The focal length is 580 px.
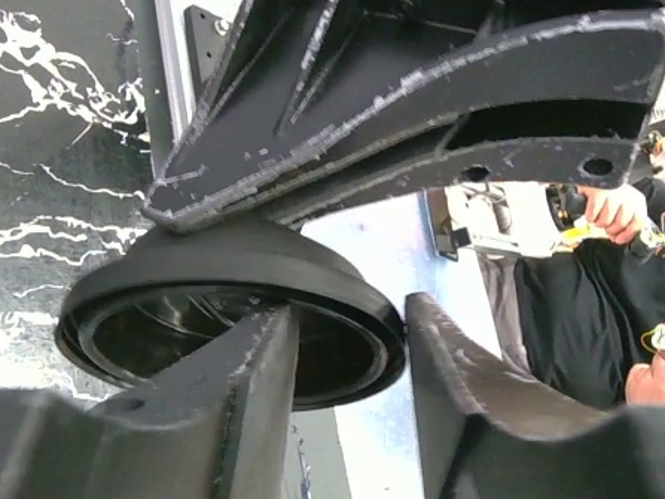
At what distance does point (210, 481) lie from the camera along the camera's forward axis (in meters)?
0.066

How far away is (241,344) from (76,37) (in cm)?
39.9

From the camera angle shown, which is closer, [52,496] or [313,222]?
[52,496]

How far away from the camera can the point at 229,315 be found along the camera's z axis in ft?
0.526

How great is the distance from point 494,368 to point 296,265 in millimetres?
52

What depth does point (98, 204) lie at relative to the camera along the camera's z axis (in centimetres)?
40.0

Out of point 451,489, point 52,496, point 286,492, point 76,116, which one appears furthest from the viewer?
point 286,492

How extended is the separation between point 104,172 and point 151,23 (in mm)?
157

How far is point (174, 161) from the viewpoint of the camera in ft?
0.465

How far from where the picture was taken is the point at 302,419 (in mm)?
501

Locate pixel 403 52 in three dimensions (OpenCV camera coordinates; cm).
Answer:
(1.8, -4.9, 14.2)

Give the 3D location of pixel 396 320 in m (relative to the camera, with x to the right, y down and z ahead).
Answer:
(0.016, 0.017, 0.140)

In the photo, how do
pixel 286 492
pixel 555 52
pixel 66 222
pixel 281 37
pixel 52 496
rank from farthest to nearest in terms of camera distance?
pixel 286 492
pixel 66 222
pixel 281 37
pixel 555 52
pixel 52 496

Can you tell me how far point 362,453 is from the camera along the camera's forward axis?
1.816ft

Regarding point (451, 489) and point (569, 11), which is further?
point (569, 11)

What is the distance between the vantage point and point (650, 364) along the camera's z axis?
107.5 centimetres

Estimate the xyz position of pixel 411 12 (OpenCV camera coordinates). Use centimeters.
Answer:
(2.0, -6.0, 14.4)

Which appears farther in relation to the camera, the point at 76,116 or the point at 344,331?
the point at 76,116

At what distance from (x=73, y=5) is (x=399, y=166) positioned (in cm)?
38.4

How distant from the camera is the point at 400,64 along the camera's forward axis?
14.0 centimetres

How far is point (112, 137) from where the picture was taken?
424mm

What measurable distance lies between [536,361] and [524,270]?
20.2cm

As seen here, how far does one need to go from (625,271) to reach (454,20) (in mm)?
1151
